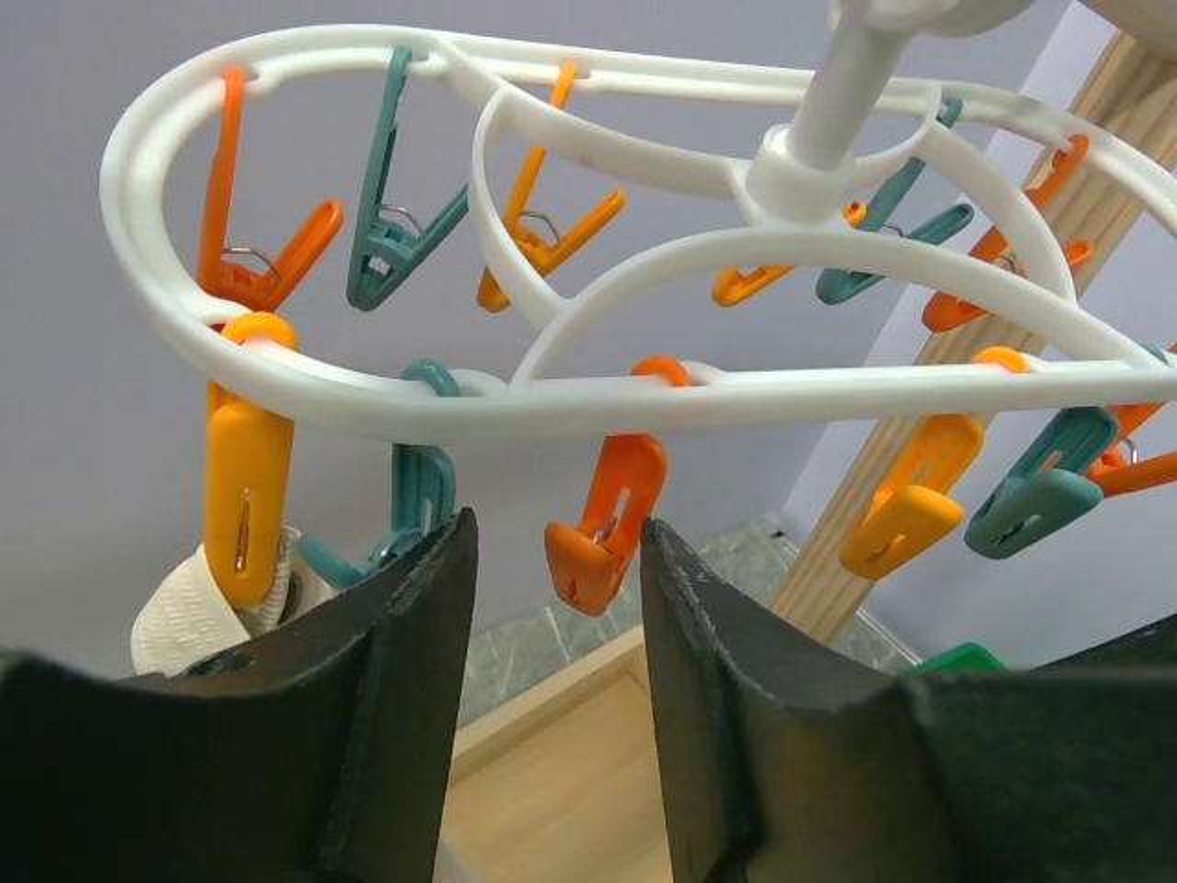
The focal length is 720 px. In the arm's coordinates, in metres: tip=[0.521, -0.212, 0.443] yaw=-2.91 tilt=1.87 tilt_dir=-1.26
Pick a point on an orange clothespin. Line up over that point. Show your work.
Orange clothespin: at (604, 523)
Spot straight below the gripper: (557, 531)
Error right in the picture ≈ 0.013 m
Error up in the picture ≈ 0.019 m
Picture right, in the arm's axes = (cos(yaw), sin(yaw)) = (cos(-2.91), sin(-2.91)) = (-0.973, -0.230)
Picture up, in the arm's axes = (-sin(yaw), cos(yaw)) = (0.230, -0.973)
Move = error right × picture right + error up × picture up = 0.013 × (-0.973, -0.230) + 0.019 × (0.230, -0.973) = (-0.008, -0.021) m
New position = tip + move = (0.521, -0.212) + (-0.008, -0.021) = (0.513, -0.233) m
Distance to move = √((-0.008)² + (-0.021)²) = 0.022 m
Lined up before the move (within 0.02 m)? 0.022 ≥ 0.02, so no
